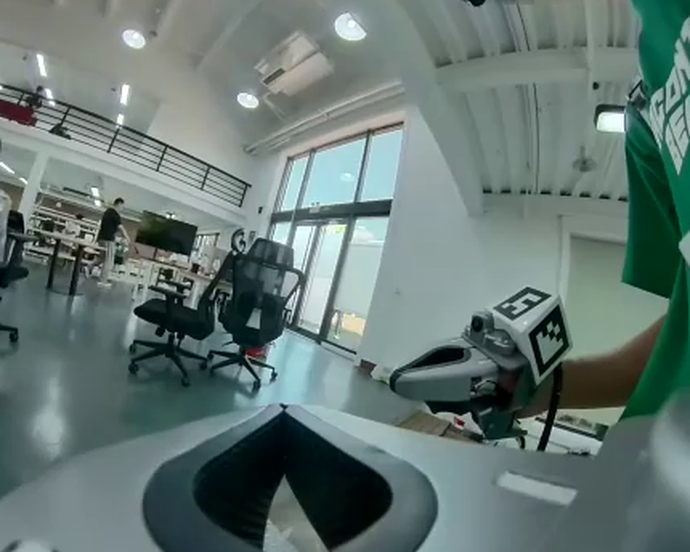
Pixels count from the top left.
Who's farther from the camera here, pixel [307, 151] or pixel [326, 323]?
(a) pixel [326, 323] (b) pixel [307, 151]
(b)

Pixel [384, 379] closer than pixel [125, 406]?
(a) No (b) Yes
(a)

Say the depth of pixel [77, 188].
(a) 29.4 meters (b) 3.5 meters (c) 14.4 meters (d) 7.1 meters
(b)

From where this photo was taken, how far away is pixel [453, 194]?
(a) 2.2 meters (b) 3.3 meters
(b)

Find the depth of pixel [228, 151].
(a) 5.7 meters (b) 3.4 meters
(a)

